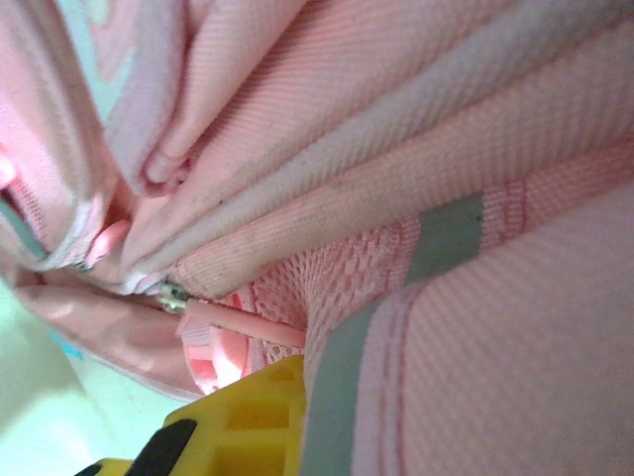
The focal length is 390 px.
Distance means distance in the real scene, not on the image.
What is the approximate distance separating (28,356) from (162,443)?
2.089 feet

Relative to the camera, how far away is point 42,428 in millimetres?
541

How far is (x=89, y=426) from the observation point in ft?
1.897

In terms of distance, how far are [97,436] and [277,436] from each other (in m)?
0.671

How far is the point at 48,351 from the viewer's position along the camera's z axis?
56.3cm

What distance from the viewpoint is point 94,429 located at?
0.582 metres

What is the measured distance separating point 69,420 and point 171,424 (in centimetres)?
64.8

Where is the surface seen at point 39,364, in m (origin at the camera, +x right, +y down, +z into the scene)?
(-0.396, 0.181, 0.553)

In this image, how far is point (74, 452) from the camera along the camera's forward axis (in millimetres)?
560

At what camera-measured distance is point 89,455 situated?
1.871 feet

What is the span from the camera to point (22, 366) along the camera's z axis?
54.0cm

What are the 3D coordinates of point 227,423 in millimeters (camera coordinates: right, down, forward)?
(-15, 31, 65)

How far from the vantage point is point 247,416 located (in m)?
0.071

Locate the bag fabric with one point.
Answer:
(416, 178)
